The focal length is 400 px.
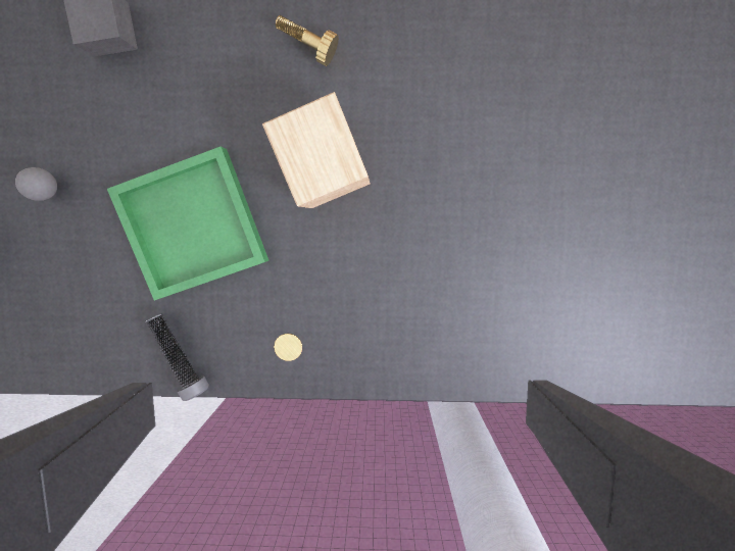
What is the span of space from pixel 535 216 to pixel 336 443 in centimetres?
76.2

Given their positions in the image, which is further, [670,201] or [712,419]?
[712,419]

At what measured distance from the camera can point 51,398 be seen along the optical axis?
3.998 feet

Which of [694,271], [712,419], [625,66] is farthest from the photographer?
[712,419]

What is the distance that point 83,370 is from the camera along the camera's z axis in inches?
14.50

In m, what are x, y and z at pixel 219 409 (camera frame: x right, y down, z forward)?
(-0.400, 0.364, 1.080)

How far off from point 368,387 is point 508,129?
25.3 cm

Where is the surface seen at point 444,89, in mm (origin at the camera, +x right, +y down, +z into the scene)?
(63, -152, 324)

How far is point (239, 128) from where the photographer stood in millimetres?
333

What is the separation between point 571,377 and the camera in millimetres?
356

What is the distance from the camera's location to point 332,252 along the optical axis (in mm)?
346

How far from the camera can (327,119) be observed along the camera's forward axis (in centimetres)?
26.8

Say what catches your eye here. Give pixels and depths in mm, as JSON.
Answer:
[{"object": "coin", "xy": [288, 347], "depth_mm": 357}, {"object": "bolt", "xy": [178, 360], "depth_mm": 345}, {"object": "ball", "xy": [36, 184], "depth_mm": 321}, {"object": "block", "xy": [316, 152], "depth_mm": 272}, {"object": "tray", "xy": [189, 222], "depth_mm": 343}]

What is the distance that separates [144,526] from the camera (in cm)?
67.3

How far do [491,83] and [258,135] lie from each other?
19.5 centimetres

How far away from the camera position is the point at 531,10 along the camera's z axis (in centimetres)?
31.4

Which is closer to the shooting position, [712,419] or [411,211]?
[411,211]

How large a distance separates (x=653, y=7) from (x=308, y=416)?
3.306 feet
